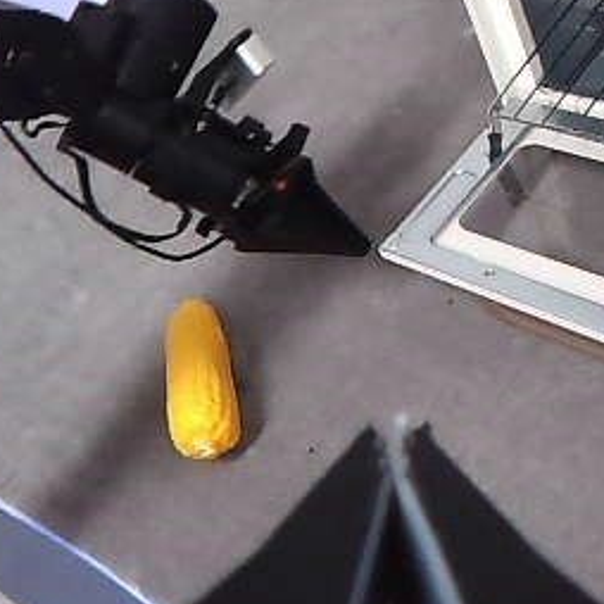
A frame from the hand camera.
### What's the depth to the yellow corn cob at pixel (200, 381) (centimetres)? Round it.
70 centimetres

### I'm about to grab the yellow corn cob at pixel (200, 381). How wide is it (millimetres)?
42 millimetres

